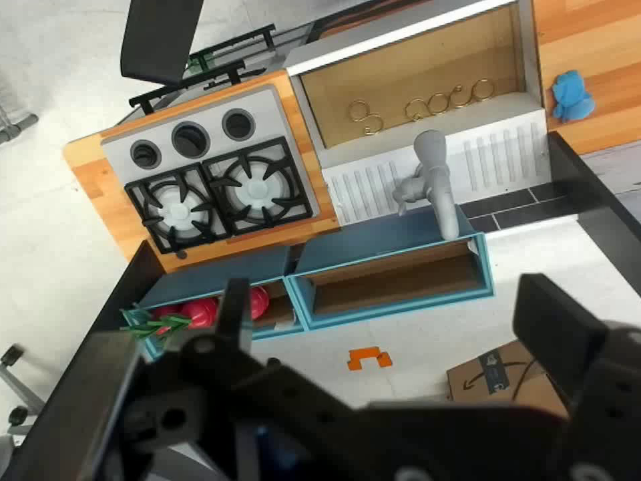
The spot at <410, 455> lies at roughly 7.3 cm from the camera.
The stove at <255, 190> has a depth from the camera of 79.7 cm.
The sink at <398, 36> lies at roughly 70.6 cm from the camera.
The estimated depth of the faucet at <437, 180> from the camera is 52.5 cm.
